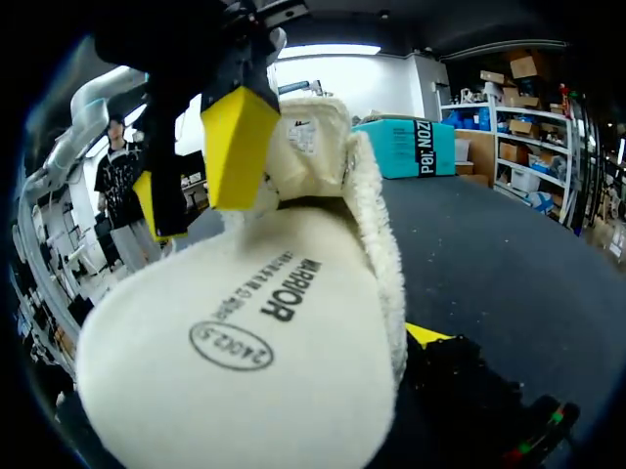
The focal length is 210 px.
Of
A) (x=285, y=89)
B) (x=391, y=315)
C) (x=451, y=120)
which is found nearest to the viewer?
(x=391, y=315)

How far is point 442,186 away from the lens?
0.372 m

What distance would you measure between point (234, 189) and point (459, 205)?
1.039 ft

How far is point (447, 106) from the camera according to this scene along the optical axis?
2.421m

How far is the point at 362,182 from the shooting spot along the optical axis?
95 millimetres

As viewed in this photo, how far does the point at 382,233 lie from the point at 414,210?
8.19 inches

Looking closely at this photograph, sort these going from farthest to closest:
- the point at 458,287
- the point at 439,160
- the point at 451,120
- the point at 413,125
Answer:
the point at 451,120 > the point at 439,160 > the point at 413,125 > the point at 458,287

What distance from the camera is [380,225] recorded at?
8.8 centimetres

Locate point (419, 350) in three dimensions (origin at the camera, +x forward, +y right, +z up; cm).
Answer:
(7.2, 3.9, -4.2)

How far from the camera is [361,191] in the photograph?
0.094m

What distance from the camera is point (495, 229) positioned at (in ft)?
0.625

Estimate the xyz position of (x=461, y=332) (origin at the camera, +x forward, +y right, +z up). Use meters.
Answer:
(0.095, 0.080, -0.049)

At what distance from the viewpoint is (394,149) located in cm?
41.3

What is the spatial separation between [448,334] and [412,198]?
262 mm

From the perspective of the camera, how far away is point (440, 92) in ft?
8.445

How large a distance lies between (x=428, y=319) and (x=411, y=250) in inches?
3.23

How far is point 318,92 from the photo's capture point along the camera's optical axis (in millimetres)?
1527

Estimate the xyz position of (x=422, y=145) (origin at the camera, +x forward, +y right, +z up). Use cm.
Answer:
(41.3, 23.2, 25.4)

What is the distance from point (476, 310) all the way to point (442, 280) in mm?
38

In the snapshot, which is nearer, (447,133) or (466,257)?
(466,257)

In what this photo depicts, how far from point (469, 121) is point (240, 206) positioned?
356.3cm

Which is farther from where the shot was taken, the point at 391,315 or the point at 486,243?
the point at 486,243

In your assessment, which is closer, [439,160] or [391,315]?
[391,315]
